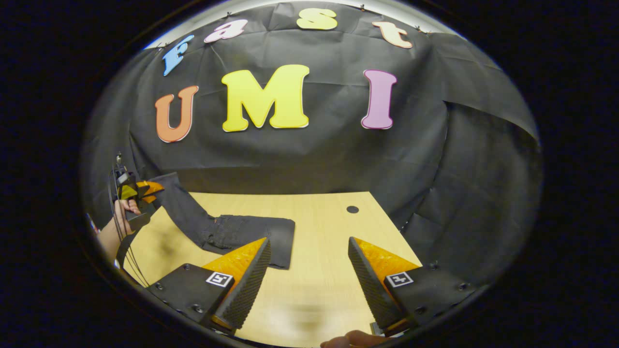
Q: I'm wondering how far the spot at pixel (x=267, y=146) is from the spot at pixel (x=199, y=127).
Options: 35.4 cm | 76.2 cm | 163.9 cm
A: 35.4 cm
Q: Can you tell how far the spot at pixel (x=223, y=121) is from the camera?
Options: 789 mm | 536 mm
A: 536 mm
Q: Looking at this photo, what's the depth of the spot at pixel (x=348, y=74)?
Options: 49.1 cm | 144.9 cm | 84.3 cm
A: 49.1 cm
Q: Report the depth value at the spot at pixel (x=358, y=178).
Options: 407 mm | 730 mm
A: 730 mm
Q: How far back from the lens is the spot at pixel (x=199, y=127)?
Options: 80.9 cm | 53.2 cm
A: 53.2 cm
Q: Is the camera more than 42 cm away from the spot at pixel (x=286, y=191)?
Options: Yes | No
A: Yes
